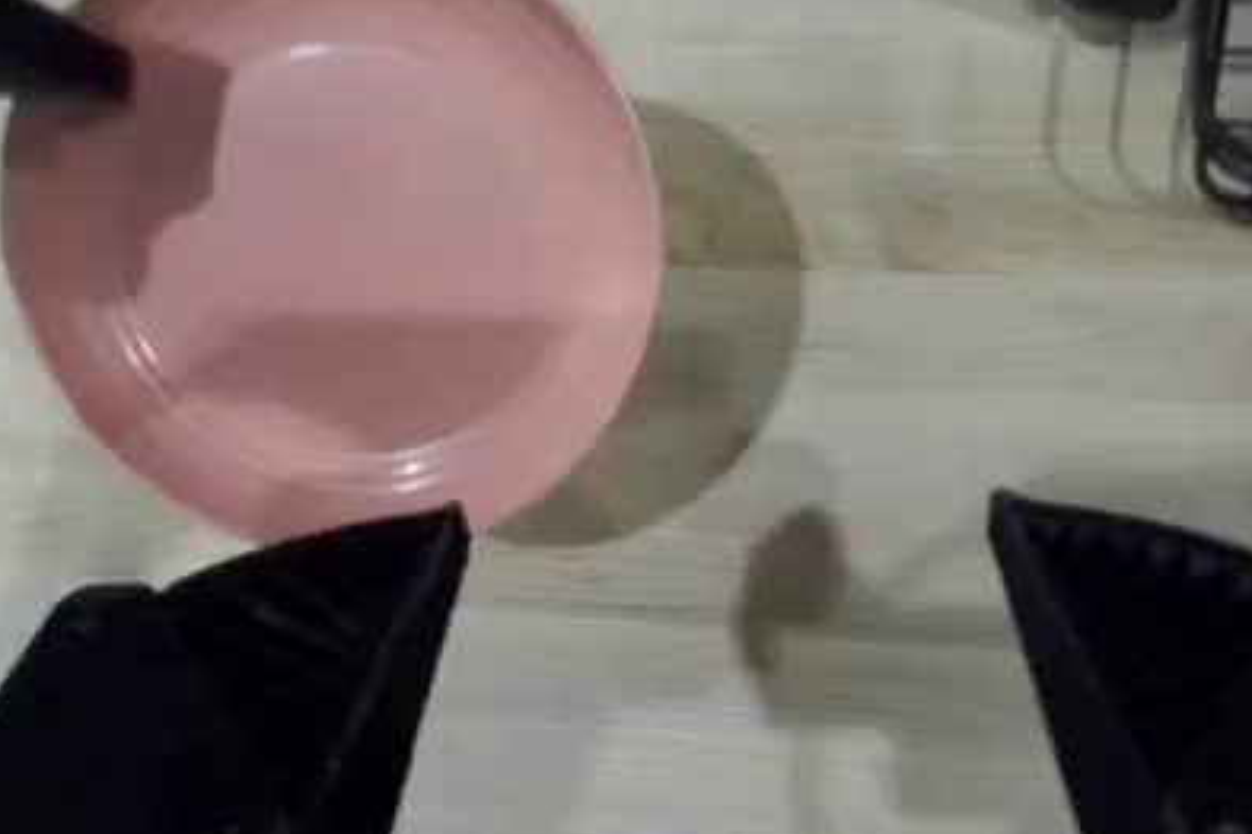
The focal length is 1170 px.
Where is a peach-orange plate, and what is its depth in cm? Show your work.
Location: (332, 243)
Endpoints: (3, 239), (655, 194)
Size in the image = √((655 − 3)² + (239 − 194)²) = 654 px
Real size ≈ 17.7 cm
Distance from the camera = focal length × real size / size in the image = 1170 × 17.7 / 654 = 31.7 cm
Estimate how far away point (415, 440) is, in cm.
35.0
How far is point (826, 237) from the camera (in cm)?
44.5
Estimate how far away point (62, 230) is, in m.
0.322
